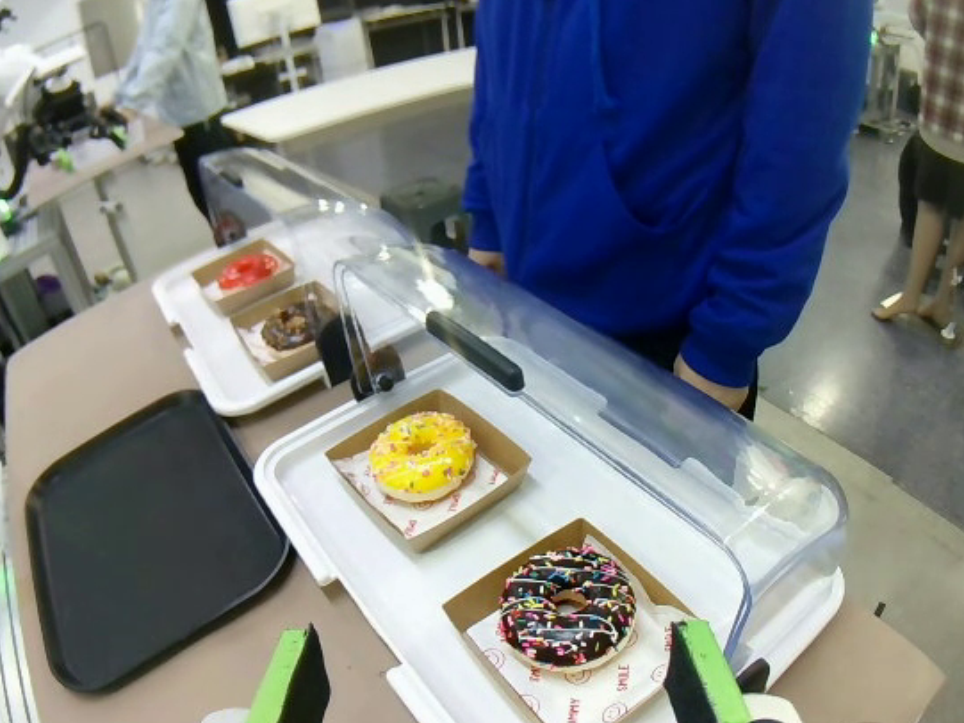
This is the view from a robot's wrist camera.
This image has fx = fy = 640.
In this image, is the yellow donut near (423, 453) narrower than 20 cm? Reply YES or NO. YES
